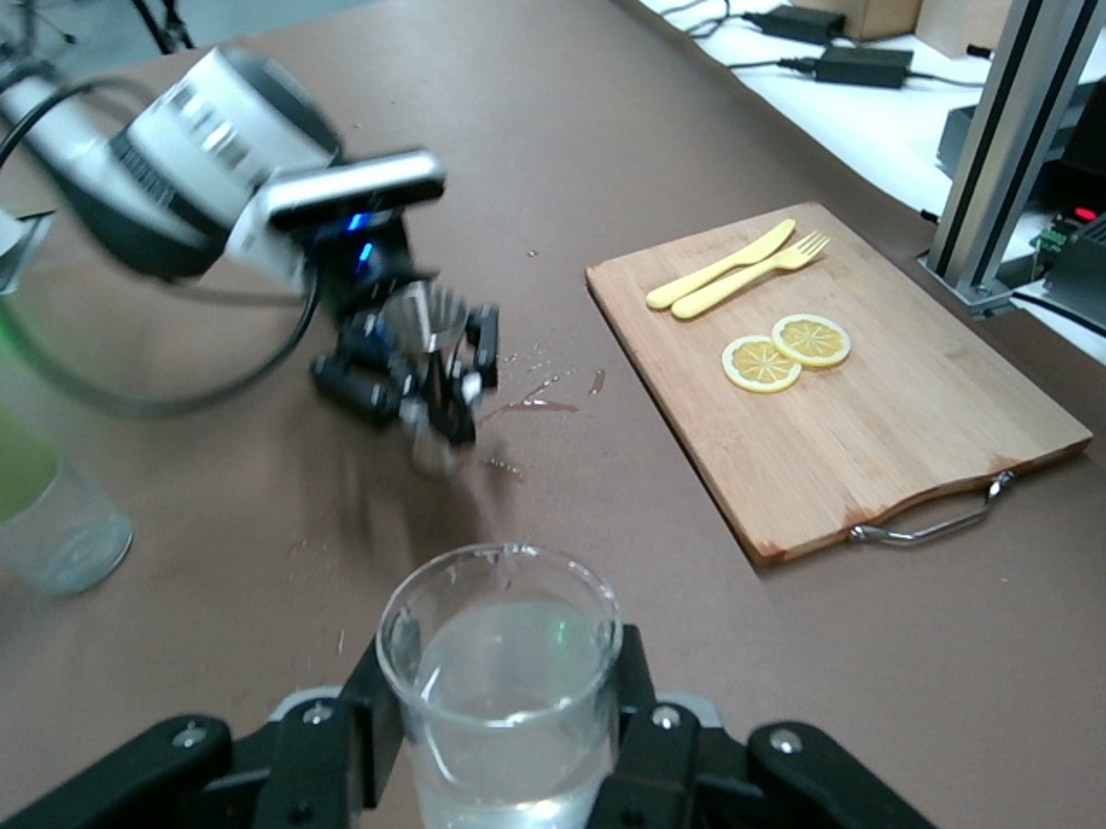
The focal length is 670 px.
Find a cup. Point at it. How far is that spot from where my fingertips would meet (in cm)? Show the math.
Where the fingertips would meet: at (512, 661), depth ≈ 16.4 cm
Cup: at (502, 634), depth ≈ 15.6 cm
Ahead = object depth − fingertip depth = 15.6 − 16.4 = -0.8 cm
Right of the fingertips ≈ -0.2 cm
Down from the fingertips ≈ -0.9 cm
Total distance = √(ahead² + right² + down²) = √((-0.8)² + (-0.2)² + (-0.9)²) = 1.2 cm
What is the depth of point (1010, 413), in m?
0.45
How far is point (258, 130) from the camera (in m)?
0.38
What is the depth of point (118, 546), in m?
0.49
